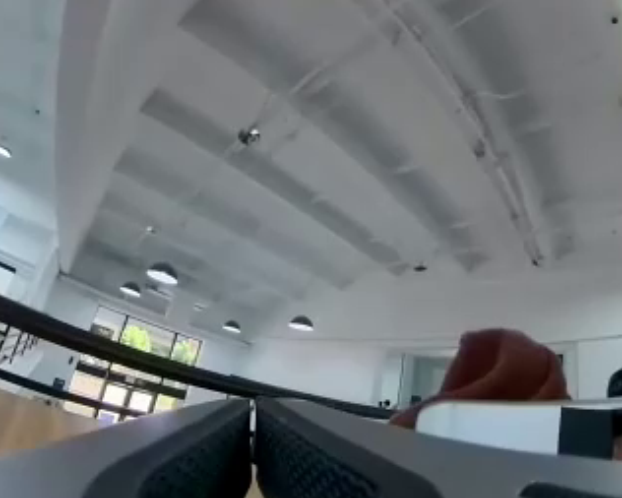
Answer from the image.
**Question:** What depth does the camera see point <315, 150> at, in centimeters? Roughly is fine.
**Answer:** 364

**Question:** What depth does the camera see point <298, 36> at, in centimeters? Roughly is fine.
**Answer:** 237

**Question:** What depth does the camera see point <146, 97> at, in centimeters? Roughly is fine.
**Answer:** 310

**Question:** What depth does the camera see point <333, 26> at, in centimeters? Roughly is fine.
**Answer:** 224

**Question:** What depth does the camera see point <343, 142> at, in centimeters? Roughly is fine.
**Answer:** 335

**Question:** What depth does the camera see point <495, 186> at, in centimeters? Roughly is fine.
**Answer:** 349

